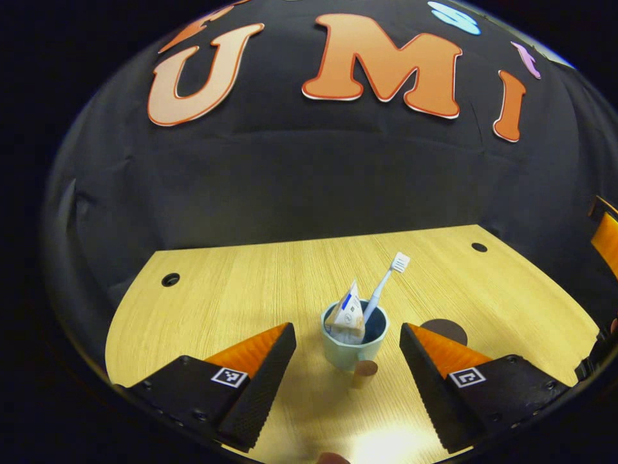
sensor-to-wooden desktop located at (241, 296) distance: 36.4 centimeters.
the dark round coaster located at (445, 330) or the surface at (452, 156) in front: The dark round coaster located at (445, 330).
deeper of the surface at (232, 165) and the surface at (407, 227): The surface at (407, 227).
